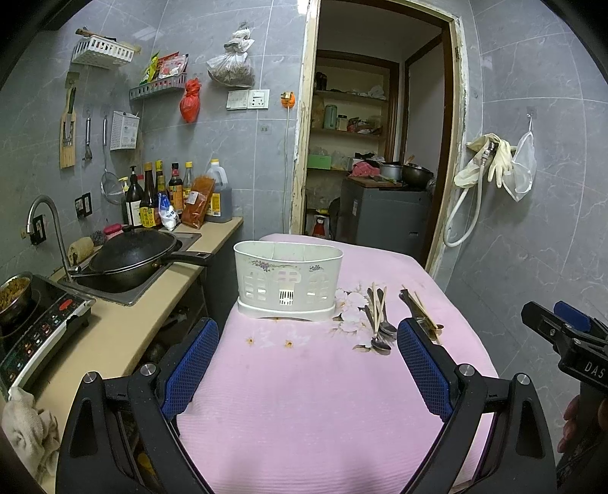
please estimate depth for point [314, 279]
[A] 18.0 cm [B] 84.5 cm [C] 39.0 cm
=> C
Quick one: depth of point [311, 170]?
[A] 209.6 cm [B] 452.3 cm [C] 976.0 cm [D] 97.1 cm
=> A
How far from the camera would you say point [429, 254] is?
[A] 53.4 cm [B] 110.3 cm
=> B
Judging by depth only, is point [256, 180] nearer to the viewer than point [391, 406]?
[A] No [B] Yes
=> A
